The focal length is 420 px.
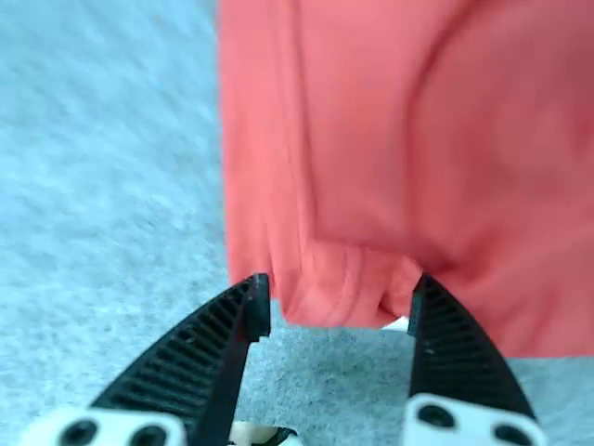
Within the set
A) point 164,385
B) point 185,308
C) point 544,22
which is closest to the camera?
point 164,385

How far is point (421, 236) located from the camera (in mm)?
146

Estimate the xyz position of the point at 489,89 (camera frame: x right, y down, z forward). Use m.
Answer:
(0.067, -0.041, 0.138)

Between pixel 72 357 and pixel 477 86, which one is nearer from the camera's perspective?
pixel 477 86

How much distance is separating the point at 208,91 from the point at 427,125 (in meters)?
0.078

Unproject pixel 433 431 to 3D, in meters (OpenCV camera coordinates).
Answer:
(0.025, 0.036, 0.072)

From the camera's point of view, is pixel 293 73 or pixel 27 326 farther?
pixel 27 326

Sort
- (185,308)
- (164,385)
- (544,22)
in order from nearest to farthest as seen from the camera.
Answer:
(164,385)
(544,22)
(185,308)

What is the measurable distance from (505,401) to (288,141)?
3.81 inches

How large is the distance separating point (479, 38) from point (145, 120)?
0.118 meters

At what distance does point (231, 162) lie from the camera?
151 millimetres

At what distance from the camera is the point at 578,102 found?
13.5 cm

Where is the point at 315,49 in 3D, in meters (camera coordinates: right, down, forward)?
(0.010, -0.055, 0.138)

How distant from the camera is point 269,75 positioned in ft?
0.465

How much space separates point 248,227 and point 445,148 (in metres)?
0.073

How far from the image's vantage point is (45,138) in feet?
0.532

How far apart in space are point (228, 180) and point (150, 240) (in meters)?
0.049

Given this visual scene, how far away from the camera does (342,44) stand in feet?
0.452

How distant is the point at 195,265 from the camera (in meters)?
0.181

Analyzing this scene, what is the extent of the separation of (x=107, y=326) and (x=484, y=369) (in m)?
0.163

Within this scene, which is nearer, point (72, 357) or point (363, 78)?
point (363, 78)

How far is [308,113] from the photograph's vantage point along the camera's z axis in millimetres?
142

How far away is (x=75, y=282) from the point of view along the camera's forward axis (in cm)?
18.5
